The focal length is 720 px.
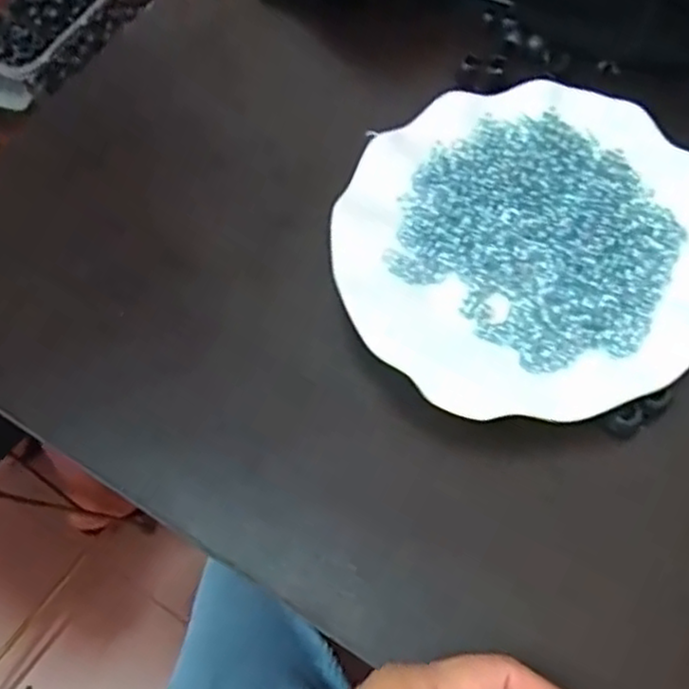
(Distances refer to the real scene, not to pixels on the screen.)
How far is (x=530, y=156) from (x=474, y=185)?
0.032 meters

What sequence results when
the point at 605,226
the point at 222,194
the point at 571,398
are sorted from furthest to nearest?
1. the point at 222,194
2. the point at 605,226
3. the point at 571,398

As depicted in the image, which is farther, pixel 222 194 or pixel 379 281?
pixel 222 194

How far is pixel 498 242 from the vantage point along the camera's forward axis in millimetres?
355

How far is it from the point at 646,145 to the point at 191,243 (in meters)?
0.240

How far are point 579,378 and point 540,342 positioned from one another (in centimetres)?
2.4

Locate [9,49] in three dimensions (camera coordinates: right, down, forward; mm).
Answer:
(-336, -295, 757)

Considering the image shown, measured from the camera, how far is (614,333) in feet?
1.062

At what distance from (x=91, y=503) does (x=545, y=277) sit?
2.760 ft

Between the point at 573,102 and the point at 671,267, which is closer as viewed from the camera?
the point at 671,267

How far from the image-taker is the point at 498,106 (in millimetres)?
384

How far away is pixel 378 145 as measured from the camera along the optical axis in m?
0.379

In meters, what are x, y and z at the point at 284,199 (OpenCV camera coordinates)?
(-0.032, -0.079, 0.403)

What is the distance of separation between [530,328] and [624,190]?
3.46 inches

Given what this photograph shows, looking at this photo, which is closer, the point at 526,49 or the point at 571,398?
the point at 571,398

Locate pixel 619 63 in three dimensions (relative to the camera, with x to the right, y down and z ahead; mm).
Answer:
(157, -160, 413)

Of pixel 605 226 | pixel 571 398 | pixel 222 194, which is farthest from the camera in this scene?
pixel 222 194

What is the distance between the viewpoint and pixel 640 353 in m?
0.318

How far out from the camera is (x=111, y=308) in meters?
0.386

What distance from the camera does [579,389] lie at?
1.031 ft

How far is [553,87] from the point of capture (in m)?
0.390

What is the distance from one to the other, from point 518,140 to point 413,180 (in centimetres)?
5.7

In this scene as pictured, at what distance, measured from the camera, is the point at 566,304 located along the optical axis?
13.18 inches
